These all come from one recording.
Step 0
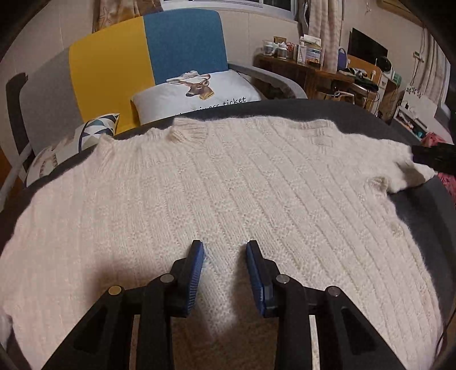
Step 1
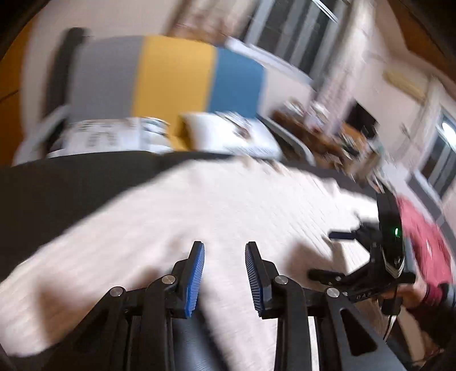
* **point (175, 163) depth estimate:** 312 mm
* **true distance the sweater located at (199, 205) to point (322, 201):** 305 mm
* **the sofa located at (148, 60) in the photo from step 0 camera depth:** 533 mm
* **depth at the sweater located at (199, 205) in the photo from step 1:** 242 mm
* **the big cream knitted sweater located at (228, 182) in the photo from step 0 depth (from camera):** 155 mm
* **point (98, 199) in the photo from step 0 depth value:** 144 mm
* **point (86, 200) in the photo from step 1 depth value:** 195 mm
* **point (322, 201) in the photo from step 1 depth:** 381 mm
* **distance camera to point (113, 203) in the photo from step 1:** 204 mm
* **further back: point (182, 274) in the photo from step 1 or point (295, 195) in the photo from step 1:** point (295, 195) in the photo from step 1
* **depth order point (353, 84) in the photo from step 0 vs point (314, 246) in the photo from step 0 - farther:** point (353, 84) in the photo from step 0
